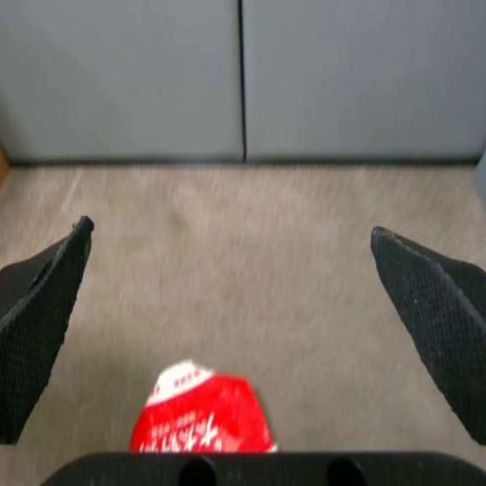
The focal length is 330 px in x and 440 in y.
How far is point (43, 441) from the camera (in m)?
0.409
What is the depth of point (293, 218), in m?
0.568
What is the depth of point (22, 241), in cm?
62.5
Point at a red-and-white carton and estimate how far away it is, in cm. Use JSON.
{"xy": [201, 412], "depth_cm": 35.5}
